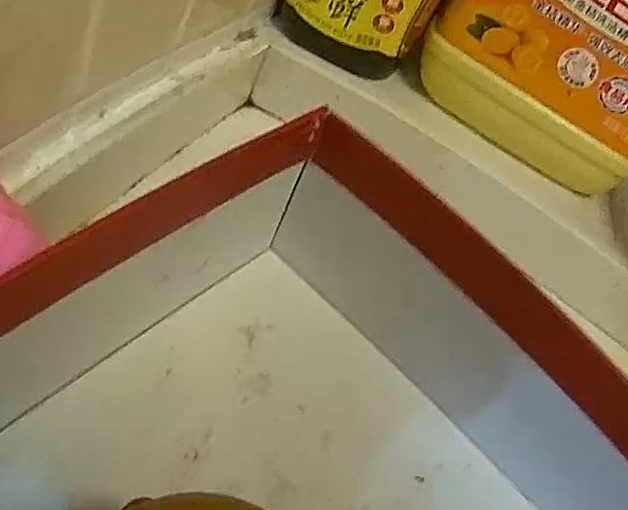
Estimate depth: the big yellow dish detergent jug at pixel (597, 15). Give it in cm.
approx. 35.1 cm
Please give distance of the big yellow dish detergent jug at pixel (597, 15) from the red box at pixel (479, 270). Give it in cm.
approx. 21.9 cm
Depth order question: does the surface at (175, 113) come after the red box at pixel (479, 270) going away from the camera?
yes
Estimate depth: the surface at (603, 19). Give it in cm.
approx. 35.1 cm
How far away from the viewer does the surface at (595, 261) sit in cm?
approx. 40.0 cm
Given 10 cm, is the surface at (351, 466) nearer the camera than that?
no
